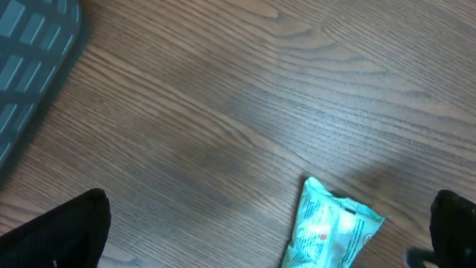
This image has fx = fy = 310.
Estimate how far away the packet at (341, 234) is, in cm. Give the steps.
True size: about 7.0 cm
Edges: (295, 221), (367, 242)
Size in the image = sqrt((367 - 295)^2 + (242 - 221)^2) = 75 px
Depth = focal length * true size / size in the image = 310 * 7.0 / 75 = 28.9 cm
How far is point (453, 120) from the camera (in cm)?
32.4
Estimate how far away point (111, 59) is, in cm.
30.3
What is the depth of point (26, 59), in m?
0.217
